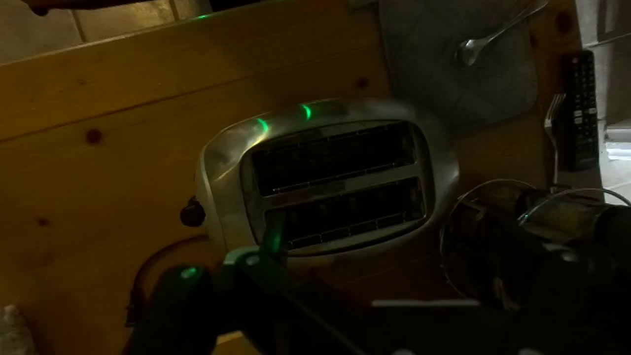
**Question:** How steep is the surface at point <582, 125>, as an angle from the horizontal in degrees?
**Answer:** 1

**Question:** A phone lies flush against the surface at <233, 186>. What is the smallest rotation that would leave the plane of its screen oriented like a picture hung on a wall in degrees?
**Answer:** 80

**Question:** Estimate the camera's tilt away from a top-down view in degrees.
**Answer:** 11

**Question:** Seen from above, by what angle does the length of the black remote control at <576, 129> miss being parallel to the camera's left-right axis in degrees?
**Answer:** 79

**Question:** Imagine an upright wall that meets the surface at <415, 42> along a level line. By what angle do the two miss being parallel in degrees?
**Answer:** 90

